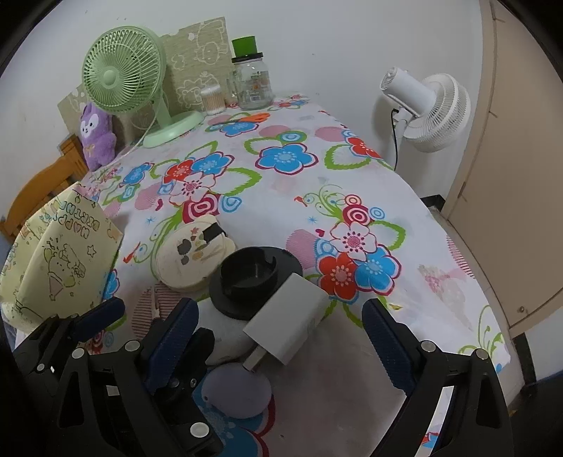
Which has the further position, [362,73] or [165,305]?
[362,73]

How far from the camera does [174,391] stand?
0.069 m

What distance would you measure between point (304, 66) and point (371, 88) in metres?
0.240

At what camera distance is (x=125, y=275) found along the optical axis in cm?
18.8

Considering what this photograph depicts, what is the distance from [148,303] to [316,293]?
14.9 centimetres

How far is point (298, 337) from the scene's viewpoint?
10.4cm

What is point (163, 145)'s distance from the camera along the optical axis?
40.2 cm

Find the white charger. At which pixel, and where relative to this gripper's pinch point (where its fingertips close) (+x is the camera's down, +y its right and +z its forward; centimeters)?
(292, 323), offset (0.7, 0.6, -2.2)

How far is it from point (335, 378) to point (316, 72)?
2.307ft

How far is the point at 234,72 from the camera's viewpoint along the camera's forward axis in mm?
374

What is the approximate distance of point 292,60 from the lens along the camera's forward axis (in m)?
0.456

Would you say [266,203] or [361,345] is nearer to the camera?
[361,345]

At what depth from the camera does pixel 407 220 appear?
7.17 inches

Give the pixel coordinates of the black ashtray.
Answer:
(253,277)

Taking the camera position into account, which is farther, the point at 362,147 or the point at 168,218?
the point at 362,147

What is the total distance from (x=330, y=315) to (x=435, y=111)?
2.022 feet

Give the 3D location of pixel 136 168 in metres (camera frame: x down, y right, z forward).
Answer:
(-0.147, -0.290, 0.352)

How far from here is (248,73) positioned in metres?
0.367

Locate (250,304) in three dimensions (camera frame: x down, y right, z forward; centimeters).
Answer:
(4.0, -1.8, 13.0)
